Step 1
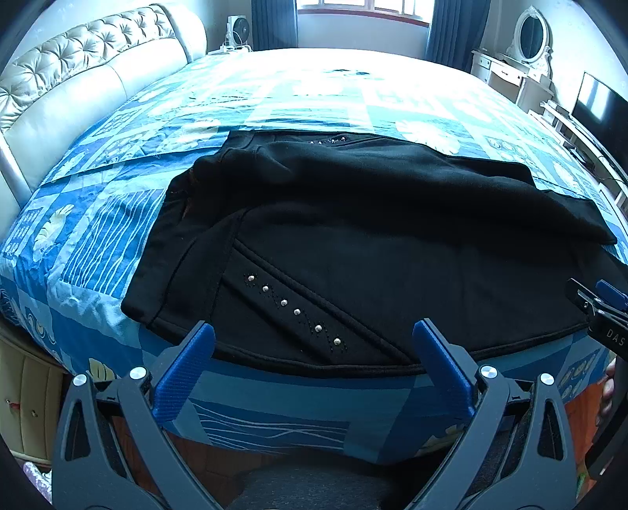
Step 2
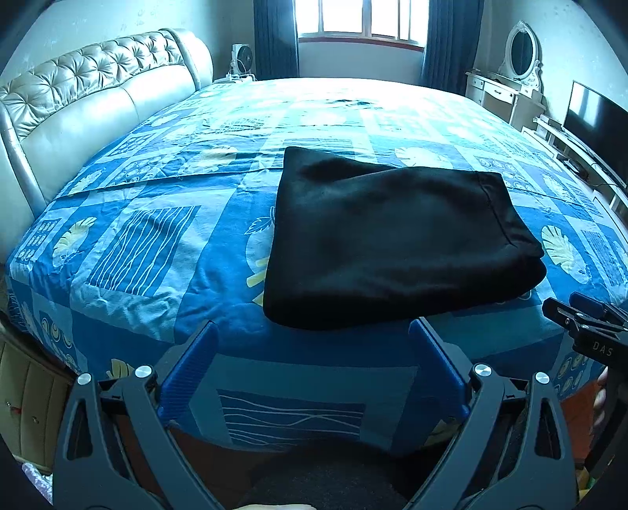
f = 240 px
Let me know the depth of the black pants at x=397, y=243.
In camera coordinates, the black pants at x=397, y=243 has a depth of 0.197 meters.
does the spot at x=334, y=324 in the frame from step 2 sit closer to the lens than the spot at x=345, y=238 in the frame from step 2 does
Yes.
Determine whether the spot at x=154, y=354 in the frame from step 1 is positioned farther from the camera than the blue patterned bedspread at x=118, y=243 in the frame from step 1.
No.
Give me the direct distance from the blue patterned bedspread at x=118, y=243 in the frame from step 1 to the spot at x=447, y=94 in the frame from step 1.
Going straight from the blue patterned bedspread at x=118, y=243 in the frame from step 1 to the spot at x=447, y=94 in the frame from step 1 covers 0.875 meters.
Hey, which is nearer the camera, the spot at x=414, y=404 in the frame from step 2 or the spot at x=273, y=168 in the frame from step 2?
For the spot at x=414, y=404 in the frame from step 2 versus the spot at x=273, y=168 in the frame from step 2, closer to the camera is the spot at x=414, y=404 in the frame from step 2.
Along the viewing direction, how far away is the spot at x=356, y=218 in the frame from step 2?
The estimated depth of the spot at x=356, y=218 in the frame from step 2 from the camera is 0.216 meters.
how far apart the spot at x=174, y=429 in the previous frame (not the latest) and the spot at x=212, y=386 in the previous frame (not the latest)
The spot at x=212, y=386 in the previous frame (not the latest) lies at a distance from the spot at x=174, y=429 in the previous frame (not the latest) of about 0.122 meters.
